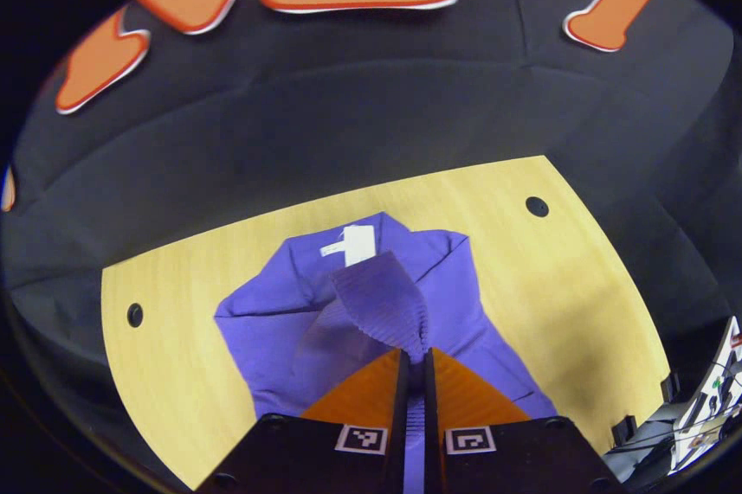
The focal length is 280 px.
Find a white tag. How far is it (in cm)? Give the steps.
Location: (358, 234)
Endpoints: (323, 256), (374, 235)
Size in the image = sqrt((374 - 323)**2 + (256 - 235)**2) = 55 px
Physical size ~ 9.8 cm
Depth = focal length * physical size / size in the image = 280 * 9.8 / 55 = 49.9 cm
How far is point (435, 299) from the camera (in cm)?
42.2
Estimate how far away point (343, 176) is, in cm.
45.8
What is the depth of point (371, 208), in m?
0.509
